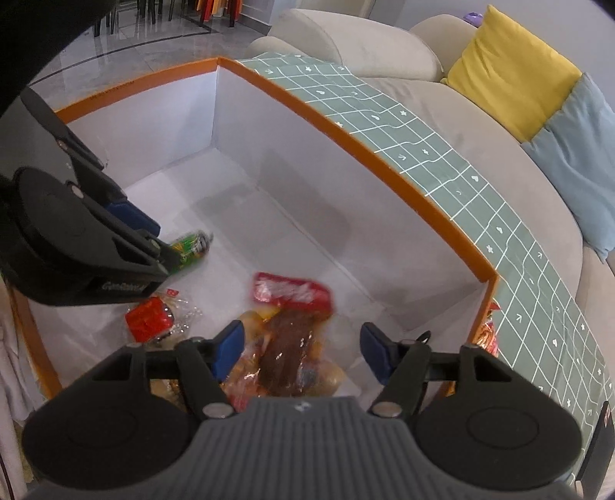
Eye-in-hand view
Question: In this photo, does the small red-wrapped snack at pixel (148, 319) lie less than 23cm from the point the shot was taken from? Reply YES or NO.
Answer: YES

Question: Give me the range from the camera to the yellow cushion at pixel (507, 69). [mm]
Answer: Somewhere near 598mm.

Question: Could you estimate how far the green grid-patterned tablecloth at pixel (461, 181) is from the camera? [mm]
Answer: 423mm or so.

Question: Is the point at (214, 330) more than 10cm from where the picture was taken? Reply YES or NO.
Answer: YES

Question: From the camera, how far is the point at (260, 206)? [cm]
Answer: Close to 27.3cm.

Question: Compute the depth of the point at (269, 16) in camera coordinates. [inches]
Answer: 62.0in from the camera.

